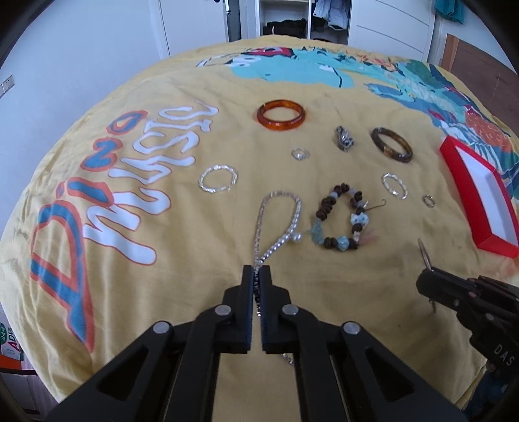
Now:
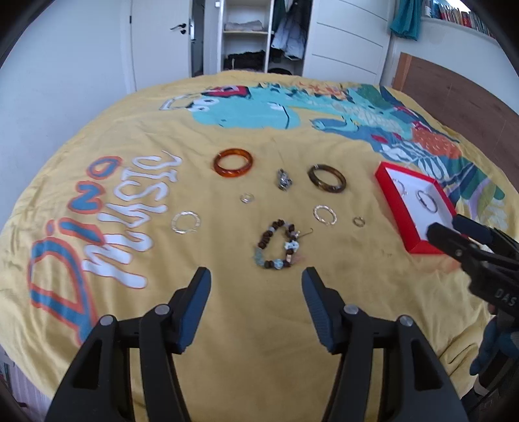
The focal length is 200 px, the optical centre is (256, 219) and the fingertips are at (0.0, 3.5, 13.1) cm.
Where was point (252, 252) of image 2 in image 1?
[308, 224]
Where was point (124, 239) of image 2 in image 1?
[135, 198]
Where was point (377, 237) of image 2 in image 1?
[448, 223]
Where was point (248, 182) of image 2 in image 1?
[301, 136]
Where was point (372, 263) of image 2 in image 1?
[443, 255]
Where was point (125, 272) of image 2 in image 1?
[131, 241]
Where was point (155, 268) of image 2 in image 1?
[170, 238]
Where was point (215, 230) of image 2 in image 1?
[257, 191]
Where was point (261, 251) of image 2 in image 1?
[320, 224]
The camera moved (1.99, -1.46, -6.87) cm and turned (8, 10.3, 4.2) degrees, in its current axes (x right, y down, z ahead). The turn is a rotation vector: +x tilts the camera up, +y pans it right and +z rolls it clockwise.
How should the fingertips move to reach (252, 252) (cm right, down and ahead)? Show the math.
Match in image 1: (308, 224)
Lens distortion: small
Without the rotation = (308, 224) rotated by (-8, -10.3, -4.2) degrees = (273, 249)
Disparity in x = 273 - 252 = 21 px
Pixels from centre = 273 - 256 = 17 px
Depth = (focal length * move right - pixels from centre * move ahead) / disparity = (200 * 1.99 - 17 * (-6.87)) / 21 = (398 - (-116.79)) / 21 = 514.79 / 21 = 24.5 cm
Right of the camera = (x - centre x) * depth / focal length = (252 - 256) * 24.5 / 200 = -0.5 cm
Down from the camera = (y - centre y) * depth / focal length = (252 - 219) * 24.5 / 200 = 4.0 cm
Offset = (right, down, depth) - fingertips = (-0.5, 4.0, 24.5) - (0.0, 3.5, 13.1) = (-0.5, 0.5, 11.4) cm
Between the fingers? no
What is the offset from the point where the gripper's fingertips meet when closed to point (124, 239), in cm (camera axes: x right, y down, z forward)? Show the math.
Match in image 1: (135, 198)
Lens distortion: too large to triangulate
Estimated depth: about 22.1 cm
Right of the camera: about -17.6 cm
Down from the camera: about 2.7 cm
Offset = (right, down, depth) - fingertips = (-17.6, 2.7, 22.1) - (0.0, 3.5, 13.1) = (-17.6, -0.8, 9.0) cm
Between the fingers? no
